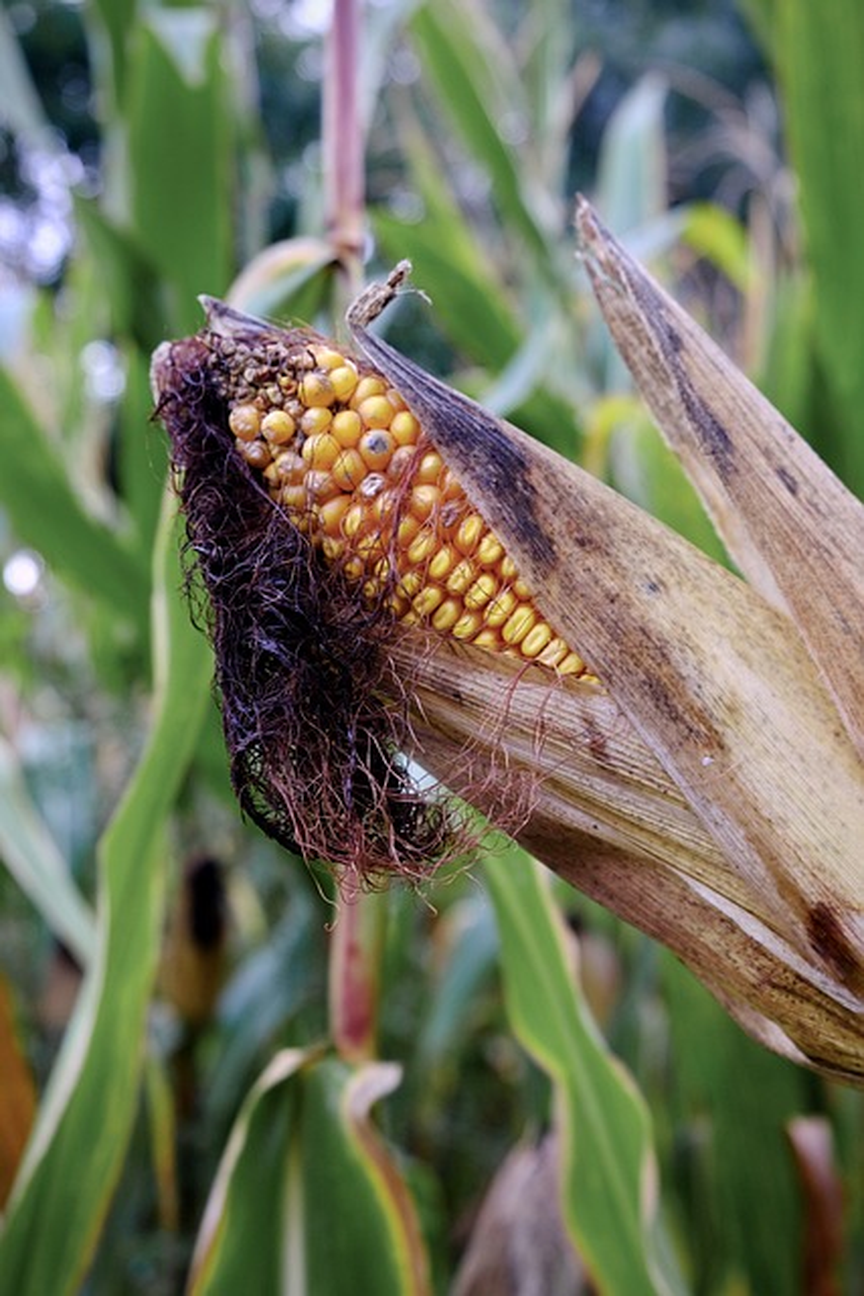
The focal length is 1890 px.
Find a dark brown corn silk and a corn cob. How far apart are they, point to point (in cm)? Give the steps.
Dark brown corn silk: at (292, 628), depth: about 38.1 cm
Corn cob: at (377, 495), depth: about 37.4 cm
Gap in the image plane: about 3.2 cm
Depth gap = 38.1 - 37.4 = 0.7 cm
Distance = sqrt(gap in the image plane^2 + depth gap^2) = sqrt(3.2^2 + 0.7^2) = 3.3 cm
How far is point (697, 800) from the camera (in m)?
0.375
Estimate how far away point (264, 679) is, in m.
0.388
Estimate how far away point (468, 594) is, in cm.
38.2
